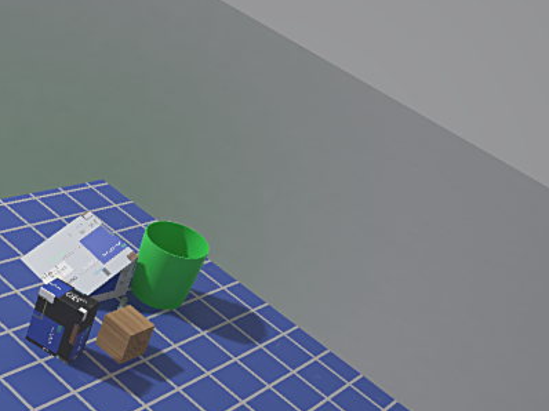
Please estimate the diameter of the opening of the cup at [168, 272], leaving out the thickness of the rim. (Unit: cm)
8.4
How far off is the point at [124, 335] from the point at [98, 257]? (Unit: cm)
15.1
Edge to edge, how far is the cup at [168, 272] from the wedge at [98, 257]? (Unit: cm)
0.7
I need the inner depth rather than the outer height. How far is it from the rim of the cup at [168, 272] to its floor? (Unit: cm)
8.4
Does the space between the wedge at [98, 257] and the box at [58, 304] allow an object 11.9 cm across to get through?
no
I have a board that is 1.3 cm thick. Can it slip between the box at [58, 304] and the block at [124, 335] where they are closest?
yes
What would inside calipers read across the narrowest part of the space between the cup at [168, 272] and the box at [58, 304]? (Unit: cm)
14.1
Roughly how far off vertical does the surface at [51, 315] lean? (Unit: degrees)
0
